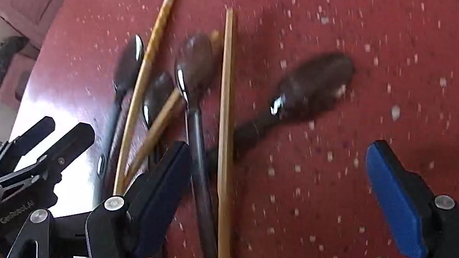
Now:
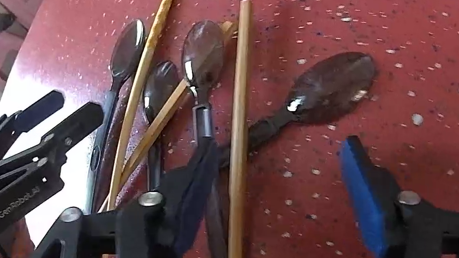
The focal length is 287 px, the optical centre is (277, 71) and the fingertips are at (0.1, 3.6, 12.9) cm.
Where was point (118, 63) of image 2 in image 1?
[120, 78]
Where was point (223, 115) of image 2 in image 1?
[213, 119]
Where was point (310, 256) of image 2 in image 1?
[294, 251]
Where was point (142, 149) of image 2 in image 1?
[142, 155]
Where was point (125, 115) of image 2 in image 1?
[126, 124]
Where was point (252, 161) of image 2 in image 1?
[239, 162]
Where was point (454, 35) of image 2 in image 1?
[433, 27]
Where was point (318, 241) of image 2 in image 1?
[301, 236]
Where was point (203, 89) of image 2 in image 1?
[194, 97]
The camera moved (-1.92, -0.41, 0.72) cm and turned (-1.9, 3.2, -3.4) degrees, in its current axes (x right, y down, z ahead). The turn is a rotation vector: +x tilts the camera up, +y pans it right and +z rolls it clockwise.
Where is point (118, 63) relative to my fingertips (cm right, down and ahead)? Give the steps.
Same point in image 1: (120, 78)
Lens distortion: too large to triangulate
Depth ≈ 20.0 cm
Right of the camera ≈ -12.5 cm
Down from the camera ≈ -0.6 cm
Offset = (right, down, depth) - fingertips = (-12.5, -0.6, 20.0) - (0.1, 3.6, 12.9) = (-12.6, -4.2, 7.1) cm
Would closing now pinch that exact spot? no
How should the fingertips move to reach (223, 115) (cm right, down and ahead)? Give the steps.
Same point in image 1: (213, 119)
Lens distortion: small
Without the rotation = (213, 119) rotated by (1.9, -3.2, 3.4) degrees = (194, 106)
Shift in x = 194 - 223 = -29 px
Pixels from centre = 194 - 277 = -83 px
Depth = (focal length · move right - pixels from centre · move ahead) / shift = (287 · (-1.92) - (-83) · 0.72) / (-29) = (-551.04 - (-59.76)) / (-29) = -491.28 / (-29) = 16.9 cm
Right of the camera = (x - centre x) · depth / focal length = (223 - 277) · 16.9 / 287 = -3.2 cm
Down from the camera = (y - centre y) · depth / focal length = (115 - 71) · 16.9 / 287 = 2.6 cm
Offset = (right, down, depth) - fingertips = (-3.2, 2.6, 16.9) - (0.1, 3.6, 12.9) = (-3.3, -1.0, 4.0) cm
Would closing now pinch that exact spot? no
